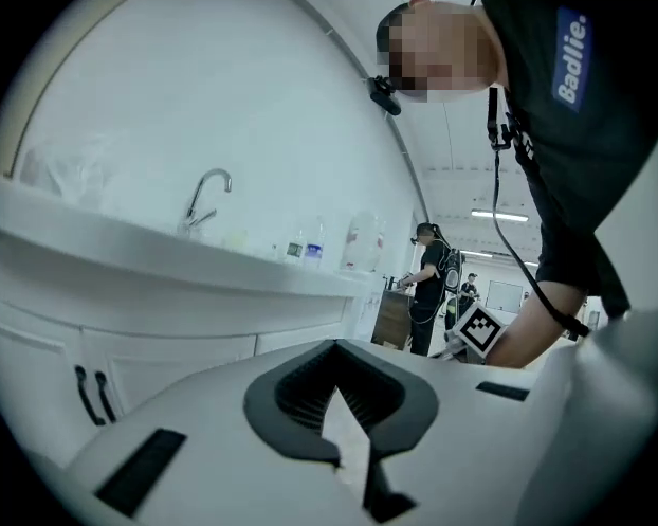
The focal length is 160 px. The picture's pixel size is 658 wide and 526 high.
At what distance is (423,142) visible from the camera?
1.848 metres

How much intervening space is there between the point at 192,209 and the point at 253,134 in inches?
19.04

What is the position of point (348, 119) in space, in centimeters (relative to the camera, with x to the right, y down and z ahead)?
(15.7, -122.9, 108.2)

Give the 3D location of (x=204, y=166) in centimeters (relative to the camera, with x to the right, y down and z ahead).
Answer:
(-51.0, -39.2, 50.1)

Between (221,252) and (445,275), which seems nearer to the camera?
(221,252)

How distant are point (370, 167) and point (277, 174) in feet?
3.566

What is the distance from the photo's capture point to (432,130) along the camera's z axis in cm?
159.5

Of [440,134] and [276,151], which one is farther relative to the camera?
[440,134]

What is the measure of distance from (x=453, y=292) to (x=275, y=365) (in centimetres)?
154.4

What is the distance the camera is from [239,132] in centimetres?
56.3

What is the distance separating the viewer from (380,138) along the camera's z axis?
5.006ft

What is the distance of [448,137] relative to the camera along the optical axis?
157.3cm

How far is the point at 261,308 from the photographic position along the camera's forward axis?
0.941 ft

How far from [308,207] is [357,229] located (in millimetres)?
444

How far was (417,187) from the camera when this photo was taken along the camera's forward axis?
2.728 m

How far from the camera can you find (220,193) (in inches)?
22.72

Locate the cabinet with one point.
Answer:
[163,359]

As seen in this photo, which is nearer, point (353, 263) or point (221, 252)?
point (221, 252)
